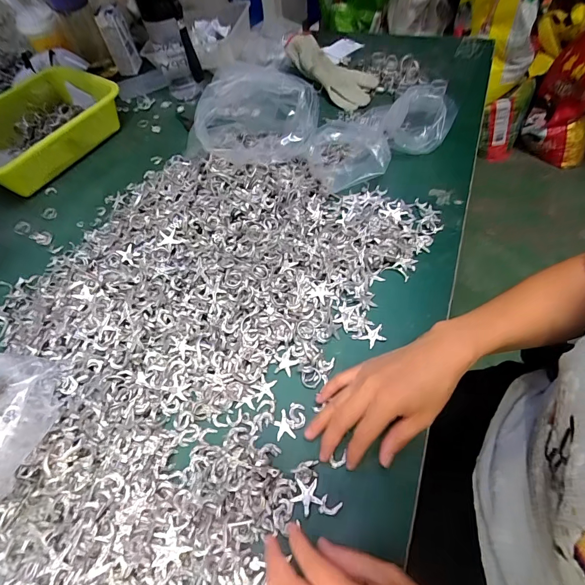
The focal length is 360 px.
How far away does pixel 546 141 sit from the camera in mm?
1500

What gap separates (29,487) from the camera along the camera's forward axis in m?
0.324

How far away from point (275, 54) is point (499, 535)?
82.9 centimetres

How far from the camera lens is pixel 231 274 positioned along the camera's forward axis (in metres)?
0.436

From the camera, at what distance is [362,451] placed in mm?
314

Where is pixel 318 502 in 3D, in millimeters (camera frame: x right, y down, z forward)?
(23, 186, 319)

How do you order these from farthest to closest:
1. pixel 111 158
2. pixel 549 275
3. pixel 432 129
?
1. pixel 111 158
2. pixel 432 129
3. pixel 549 275

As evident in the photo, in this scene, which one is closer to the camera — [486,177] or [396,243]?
[396,243]

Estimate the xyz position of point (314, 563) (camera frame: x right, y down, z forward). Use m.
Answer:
(0.016, 0.188, 0.251)

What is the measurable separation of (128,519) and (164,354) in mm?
151

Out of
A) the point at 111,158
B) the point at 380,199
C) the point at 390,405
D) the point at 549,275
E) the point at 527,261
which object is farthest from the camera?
the point at 527,261

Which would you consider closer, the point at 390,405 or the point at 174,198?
the point at 390,405

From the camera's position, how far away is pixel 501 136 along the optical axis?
1548 millimetres

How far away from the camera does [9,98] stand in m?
0.631

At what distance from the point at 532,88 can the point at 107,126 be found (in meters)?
1.647

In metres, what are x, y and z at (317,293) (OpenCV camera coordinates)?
(0.029, 0.001, 0.427)

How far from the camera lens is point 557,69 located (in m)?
1.363

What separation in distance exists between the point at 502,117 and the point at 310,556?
5.778 feet

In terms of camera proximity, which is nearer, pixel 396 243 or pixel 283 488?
pixel 283 488

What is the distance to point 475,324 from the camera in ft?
1.107

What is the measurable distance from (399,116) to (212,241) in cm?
36.6

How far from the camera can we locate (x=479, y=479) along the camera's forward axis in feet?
1.339

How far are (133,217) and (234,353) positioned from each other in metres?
0.249
